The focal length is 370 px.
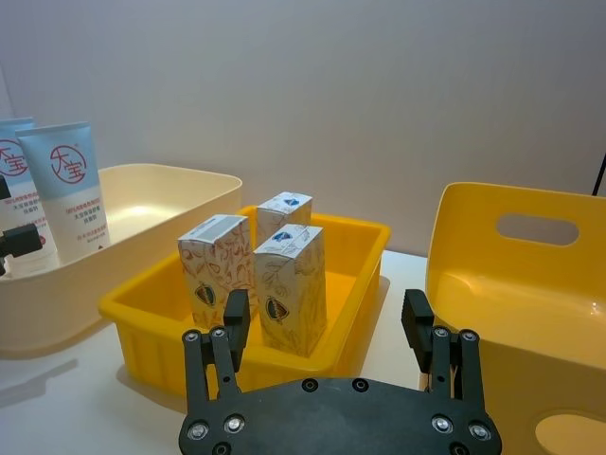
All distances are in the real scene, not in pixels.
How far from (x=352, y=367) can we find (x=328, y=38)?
0.375 metres

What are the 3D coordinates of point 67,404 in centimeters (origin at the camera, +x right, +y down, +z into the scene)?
(-17.6, 13.1, 27.3)

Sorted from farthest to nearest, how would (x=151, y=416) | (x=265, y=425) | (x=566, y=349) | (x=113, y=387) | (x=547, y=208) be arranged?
(x=547, y=208) → (x=566, y=349) → (x=113, y=387) → (x=151, y=416) → (x=265, y=425)

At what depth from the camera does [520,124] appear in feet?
1.346

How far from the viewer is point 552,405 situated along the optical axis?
16.8 centimetres

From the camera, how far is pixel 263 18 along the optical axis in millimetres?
472

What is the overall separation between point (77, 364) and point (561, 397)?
1.110 ft

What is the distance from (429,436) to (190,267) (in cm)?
24.0

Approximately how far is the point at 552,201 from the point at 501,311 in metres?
0.129

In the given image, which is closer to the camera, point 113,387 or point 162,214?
point 113,387

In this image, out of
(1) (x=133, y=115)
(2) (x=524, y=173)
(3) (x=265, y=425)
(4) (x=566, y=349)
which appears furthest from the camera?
(1) (x=133, y=115)

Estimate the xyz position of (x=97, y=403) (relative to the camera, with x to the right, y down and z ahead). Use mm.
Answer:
(-155, 131, 274)

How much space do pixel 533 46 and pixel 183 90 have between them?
1.493ft

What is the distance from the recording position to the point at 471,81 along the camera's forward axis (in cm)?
41.3

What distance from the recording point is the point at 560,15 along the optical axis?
0.365 metres

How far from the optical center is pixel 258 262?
0.280 metres

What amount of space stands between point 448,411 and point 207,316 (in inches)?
9.65

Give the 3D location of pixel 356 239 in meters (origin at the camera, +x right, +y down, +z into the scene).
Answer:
(0.059, 0.014, 0.425)

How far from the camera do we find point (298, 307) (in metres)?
0.283

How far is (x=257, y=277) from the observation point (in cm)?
28.6

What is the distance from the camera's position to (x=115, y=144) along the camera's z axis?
2.143 feet

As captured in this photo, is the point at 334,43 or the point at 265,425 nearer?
the point at 265,425

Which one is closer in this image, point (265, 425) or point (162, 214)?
point (265, 425)
